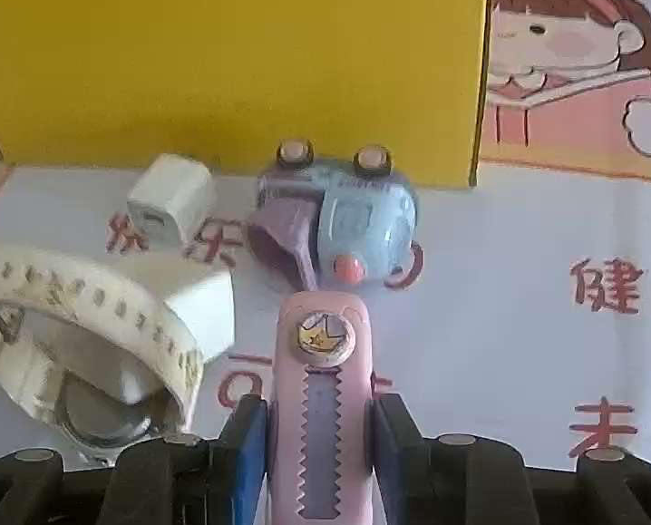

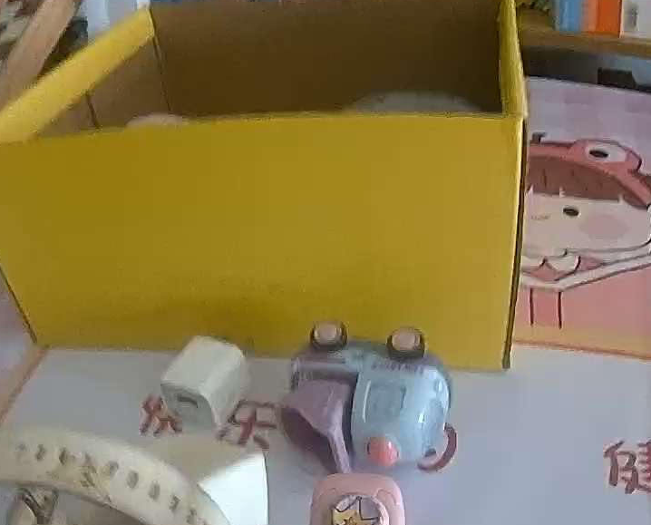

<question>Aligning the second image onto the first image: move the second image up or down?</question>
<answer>up</answer>
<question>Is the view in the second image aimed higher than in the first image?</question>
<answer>yes</answer>
